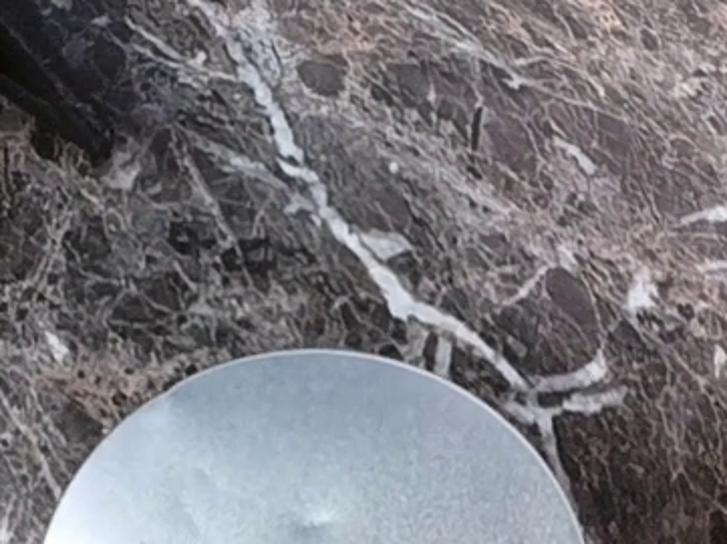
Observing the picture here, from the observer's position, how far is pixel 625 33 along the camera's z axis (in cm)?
22.8

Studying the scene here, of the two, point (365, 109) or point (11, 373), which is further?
point (365, 109)

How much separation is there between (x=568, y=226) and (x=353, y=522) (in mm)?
127

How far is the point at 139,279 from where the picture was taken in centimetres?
17.4

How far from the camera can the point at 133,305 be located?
171mm

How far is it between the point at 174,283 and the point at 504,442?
0.105 metres

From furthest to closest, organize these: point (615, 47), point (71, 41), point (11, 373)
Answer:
point (615, 47), point (71, 41), point (11, 373)

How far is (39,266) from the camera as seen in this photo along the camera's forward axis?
0.565ft

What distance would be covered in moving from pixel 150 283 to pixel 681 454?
5.89 inches

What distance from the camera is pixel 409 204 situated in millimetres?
191

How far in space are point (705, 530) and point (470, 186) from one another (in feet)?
0.385

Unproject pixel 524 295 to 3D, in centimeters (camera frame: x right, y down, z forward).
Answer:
(4.4, 0.6, 18.4)

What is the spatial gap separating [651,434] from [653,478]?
0.47 inches

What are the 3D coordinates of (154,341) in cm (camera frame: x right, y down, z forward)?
(-5.3, 1.8, 16.8)

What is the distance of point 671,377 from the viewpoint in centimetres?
17.8

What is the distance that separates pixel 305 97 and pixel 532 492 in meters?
0.142

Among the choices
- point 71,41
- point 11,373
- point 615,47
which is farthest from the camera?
point 615,47

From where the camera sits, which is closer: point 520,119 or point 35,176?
point 35,176

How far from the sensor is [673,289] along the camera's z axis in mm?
190

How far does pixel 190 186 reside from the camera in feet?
0.611

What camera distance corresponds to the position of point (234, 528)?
9.1 cm

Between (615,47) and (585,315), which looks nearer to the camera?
(585,315)

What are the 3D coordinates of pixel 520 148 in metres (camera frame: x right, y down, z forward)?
(0.048, -0.037, 0.202)
